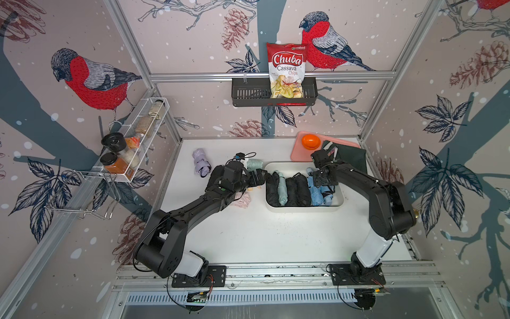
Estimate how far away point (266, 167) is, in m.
0.99
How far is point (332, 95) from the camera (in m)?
1.08
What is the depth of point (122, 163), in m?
0.64
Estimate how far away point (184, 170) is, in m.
1.07
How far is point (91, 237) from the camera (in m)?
0.66
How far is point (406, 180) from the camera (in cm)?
91.9
